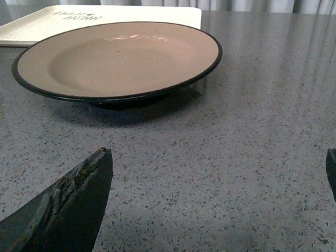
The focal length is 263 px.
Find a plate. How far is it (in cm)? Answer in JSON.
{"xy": [120, 57], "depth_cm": 35.4}
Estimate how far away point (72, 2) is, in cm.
70.7
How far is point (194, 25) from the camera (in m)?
0.542
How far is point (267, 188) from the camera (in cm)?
18.9
